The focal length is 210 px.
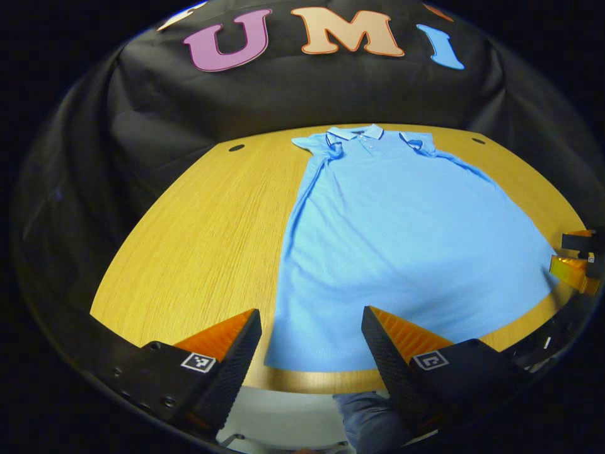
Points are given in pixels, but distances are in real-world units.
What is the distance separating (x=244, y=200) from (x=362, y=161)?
0.232 metres

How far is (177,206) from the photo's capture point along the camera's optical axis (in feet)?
1.142

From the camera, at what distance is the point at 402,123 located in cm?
56.3

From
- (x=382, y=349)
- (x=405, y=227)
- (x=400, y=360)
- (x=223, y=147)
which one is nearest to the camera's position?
(x=400, y=360)

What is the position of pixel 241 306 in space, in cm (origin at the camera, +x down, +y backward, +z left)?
(8.8, -17.7, 6.0)

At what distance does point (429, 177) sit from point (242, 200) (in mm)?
321

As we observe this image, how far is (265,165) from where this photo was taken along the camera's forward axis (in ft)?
1.343

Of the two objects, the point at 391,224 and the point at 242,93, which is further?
the point at 242,93

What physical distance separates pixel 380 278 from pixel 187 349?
172 mm

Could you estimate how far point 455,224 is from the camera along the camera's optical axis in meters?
0.205

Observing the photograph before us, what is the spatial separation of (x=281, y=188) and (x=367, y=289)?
22.4 centimetres

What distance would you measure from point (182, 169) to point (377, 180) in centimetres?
72.1

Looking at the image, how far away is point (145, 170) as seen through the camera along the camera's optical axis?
0.607 m

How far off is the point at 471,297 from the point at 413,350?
125 mm

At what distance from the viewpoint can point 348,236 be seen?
22.3 centimetres

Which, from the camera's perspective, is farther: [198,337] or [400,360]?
[198,337]

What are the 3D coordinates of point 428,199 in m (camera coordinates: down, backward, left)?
(-0.046, -0.249, -0.182)

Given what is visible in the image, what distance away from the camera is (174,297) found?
19.0 cm

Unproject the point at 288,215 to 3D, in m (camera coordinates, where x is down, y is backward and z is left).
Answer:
(-0.017, -0.267, 0.018)

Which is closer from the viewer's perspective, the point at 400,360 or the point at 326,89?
the point at 400,360

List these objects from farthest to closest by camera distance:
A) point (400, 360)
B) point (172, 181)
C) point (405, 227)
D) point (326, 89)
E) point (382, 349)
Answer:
point (172, 181)
point (326, 89)
point (405, 227)
point (382, 349)
point (400, 360)

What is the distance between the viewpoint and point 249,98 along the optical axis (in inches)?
20.08

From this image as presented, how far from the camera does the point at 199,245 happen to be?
251 mm
